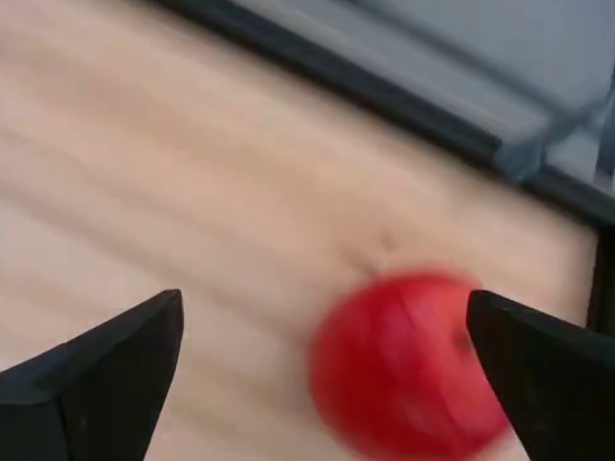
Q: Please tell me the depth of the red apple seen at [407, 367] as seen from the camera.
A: 14.7 centimeters
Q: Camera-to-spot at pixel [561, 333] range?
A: 7.9 centimeters
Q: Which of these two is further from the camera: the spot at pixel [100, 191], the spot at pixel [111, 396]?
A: the spot at pixel [100, 191]
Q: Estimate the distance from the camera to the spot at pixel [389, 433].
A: 14.7 centimeters
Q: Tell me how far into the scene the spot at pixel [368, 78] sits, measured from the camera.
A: 24.3 centimeters
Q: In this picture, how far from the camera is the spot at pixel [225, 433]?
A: 18.2 centimeters
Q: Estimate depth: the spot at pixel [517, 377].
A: 8.8 centimeters
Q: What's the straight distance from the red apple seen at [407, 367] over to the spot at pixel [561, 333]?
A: 7.5 centimeters
